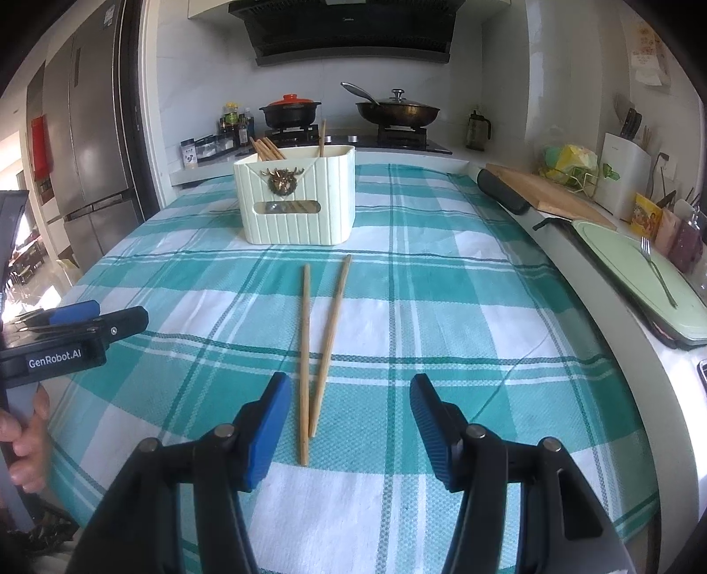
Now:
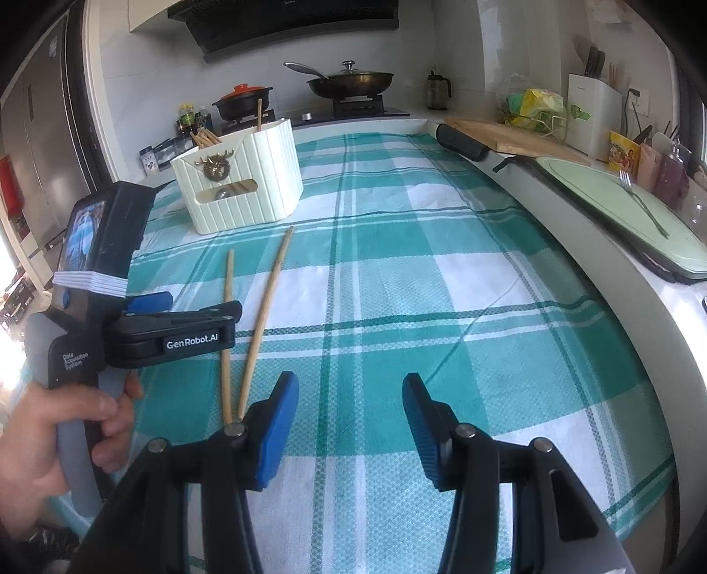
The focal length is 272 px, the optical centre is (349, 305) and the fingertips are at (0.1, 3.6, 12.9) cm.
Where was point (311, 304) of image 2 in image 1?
[375, 336]
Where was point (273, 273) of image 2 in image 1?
[336, 300]
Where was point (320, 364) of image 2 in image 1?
[386, 393]
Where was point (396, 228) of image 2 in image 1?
[447, 273]
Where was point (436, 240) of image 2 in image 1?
[482, 290]
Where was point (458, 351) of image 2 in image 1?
[500, 393]
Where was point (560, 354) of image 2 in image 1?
[576, 402]
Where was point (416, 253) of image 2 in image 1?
[465, 301]
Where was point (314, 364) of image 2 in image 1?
[382, 393]
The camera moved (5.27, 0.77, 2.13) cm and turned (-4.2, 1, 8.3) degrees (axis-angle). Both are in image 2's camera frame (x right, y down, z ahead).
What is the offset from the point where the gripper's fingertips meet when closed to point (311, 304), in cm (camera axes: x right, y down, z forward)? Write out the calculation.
Match in image 1: (375, 336)
Lens distortion: small
Corrected for the turn = (375, 336) rotated by (4.2, -1, -8.3) degrees = (373, 312)
Disparity in x = 373 - 311 = 62 px
Pixels from centre = 373 - 349 = 24 px
Depth = (focal length * move right - pixels from centre * move ahead) / disparity = (272 * 5.27 - 24 * 2.13) / 62 = (1433.44 - 51.12) / 62 = 1382.32 / 62 = 22.3 cm
Right of the camera = (x - centre x) * depth / focal length = (311 - 349) * 22.3 / 272 = -3.1 cm
Down from the camera = (y - centre y) * depth / focal length = (304 - 305) * 22.3 / 272 = -0.1 cm
From the fingertips = (right, down, depth) - fingertips = (-3.1, -0.1, 22.3) - (0.1, 3.6, 12.9) = (-3.2, -3.7, 9.4) cm
Between the fingers? no
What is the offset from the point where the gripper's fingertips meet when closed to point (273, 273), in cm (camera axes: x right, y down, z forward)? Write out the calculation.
Match in image 1: (336, 300)
Lens distortion: small
Corrected for the turn = (336, 300) rotated by (4.2, -1, -8.3) degrees = (329, 282)
Disparity in x = 329 - 273 = 56 px
Pixels from centre = 329 - 349 = -20 px
Depth = (focal length * move right - pixels from centre * move ahead) / disparity = (272 * 5.27 - (-20) * 2.13) / 56 = (1433.44 - (-42.6)) / 56 = 1476.04 / 56 = 26.4 cm
Right of the camera ≈ -7.6 cm
Down from the camera ≈ -3.2 cm
From the fingertips = (right, down, depth) - fingertips = (-7.6, -3.2, 26.4) - (0.1, 3.6, 12.9) = (-7.7, -6.8, 13.5) cm
Between the fingers? no
